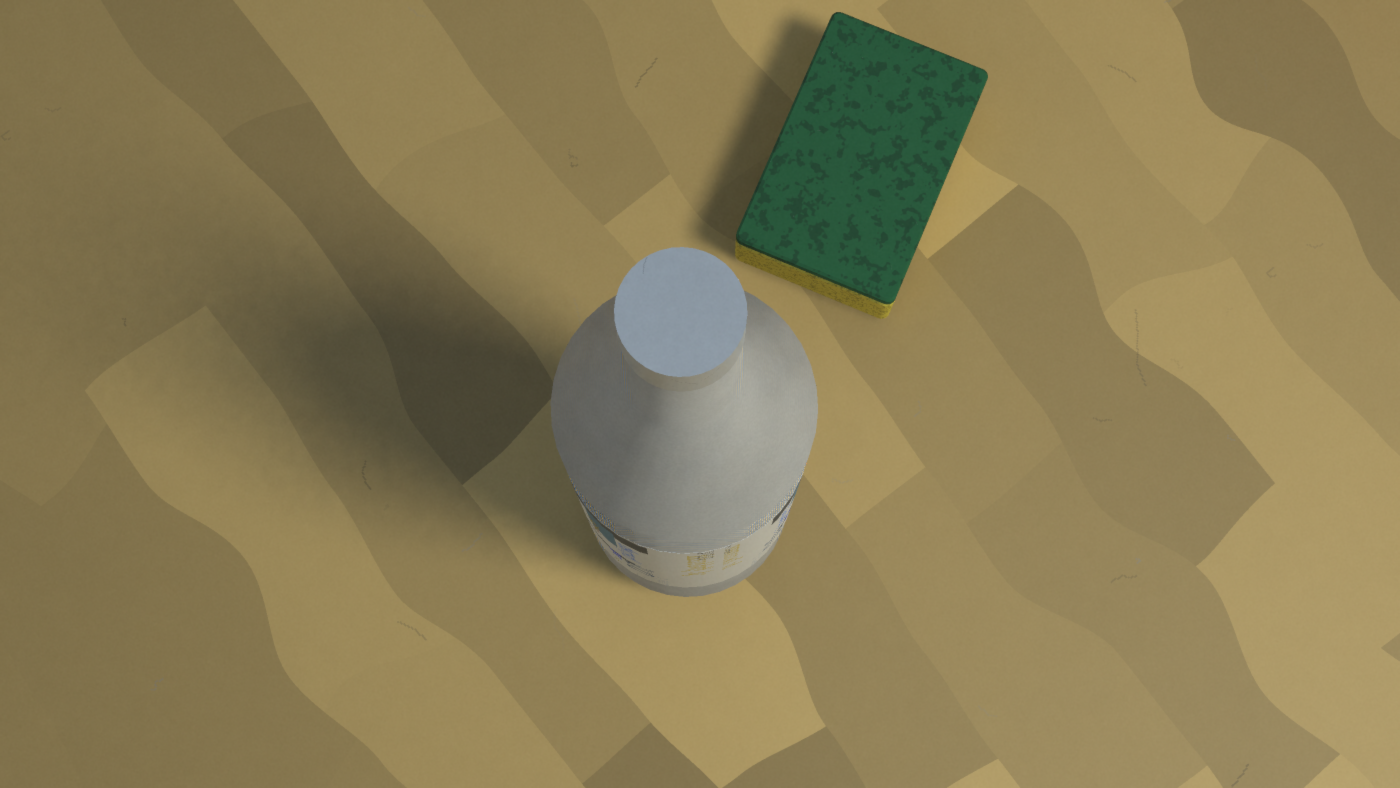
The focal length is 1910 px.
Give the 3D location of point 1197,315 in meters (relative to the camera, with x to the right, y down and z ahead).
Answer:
(0.192, -0.030, 0.739)

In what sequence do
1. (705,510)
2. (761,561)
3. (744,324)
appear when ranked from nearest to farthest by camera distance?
(744,324) < (705,510) < (761,561)

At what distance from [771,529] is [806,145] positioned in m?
0.178

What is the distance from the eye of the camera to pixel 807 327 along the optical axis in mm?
738

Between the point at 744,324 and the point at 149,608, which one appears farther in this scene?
the point at 149,608

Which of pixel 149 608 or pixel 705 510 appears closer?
pixel 705 510

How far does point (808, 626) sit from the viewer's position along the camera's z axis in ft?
2.348

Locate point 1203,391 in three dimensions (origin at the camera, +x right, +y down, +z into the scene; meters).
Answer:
(0.193, -0.001, 0.733)

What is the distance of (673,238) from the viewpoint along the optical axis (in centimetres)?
74.4

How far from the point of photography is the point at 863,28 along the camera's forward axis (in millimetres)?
729

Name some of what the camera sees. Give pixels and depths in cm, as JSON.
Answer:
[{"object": "sponge", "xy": [859, 164], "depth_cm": 71.9}]

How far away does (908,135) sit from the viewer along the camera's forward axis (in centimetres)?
72.1

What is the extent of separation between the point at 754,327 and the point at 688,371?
91mm

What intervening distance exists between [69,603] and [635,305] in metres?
0.376

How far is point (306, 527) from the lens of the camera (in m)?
0.723

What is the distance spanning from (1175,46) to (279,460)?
387mm

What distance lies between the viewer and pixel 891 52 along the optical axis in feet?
2.385

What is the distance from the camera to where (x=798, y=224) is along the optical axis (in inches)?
28.11
